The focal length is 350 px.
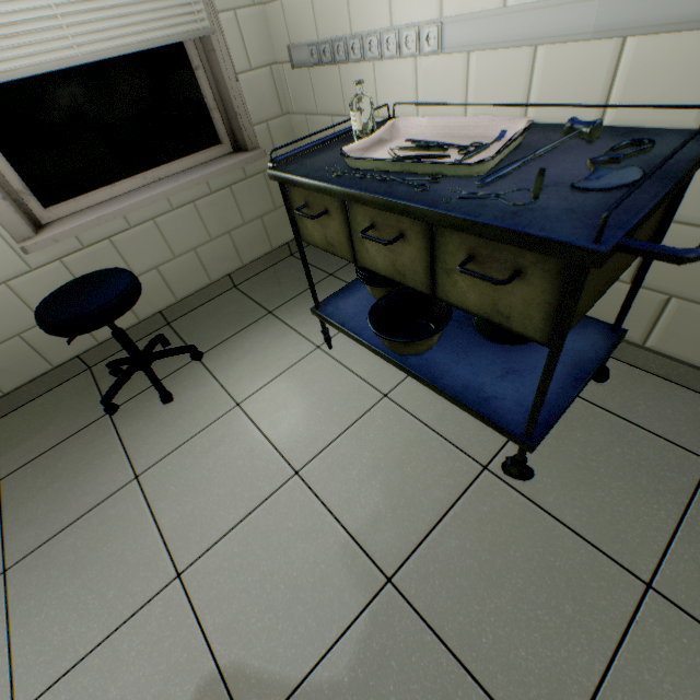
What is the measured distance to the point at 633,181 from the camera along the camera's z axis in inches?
27.9

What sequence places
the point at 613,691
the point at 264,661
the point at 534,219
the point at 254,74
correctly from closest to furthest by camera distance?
the point at 534,219 → the point at 613,691 → the point at 264,661 → the point at 254,74

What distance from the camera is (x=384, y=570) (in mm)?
1089

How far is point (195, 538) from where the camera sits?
1.26m

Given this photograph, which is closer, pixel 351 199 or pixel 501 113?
pixel 351 199

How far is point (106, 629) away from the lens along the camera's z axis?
1104 millimetres

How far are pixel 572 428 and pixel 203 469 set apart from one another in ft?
4.81

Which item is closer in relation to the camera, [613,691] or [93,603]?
[613,691]

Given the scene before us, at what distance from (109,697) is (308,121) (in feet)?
8.73

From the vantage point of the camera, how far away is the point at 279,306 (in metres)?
2.21

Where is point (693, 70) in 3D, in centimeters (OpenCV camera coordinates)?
(90, -73, 91)

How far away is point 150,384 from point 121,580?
0.97 m

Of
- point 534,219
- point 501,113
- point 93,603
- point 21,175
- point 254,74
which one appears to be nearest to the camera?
point 534,219

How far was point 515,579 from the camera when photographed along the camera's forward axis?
1018 millimetres

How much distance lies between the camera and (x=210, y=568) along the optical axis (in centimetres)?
118

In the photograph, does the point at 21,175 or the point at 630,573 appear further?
the point at 21,175

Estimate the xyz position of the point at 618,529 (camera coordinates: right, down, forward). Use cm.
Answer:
(81, 54, 106)

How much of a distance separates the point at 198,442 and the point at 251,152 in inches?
67.6

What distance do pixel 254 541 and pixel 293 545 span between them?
5.7 inches

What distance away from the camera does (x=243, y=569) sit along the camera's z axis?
1.16 metres

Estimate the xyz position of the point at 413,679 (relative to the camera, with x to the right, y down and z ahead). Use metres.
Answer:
(0.17, 0.85, 0.90)

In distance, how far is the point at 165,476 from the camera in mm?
1467

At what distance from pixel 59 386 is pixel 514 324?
2.39 metres
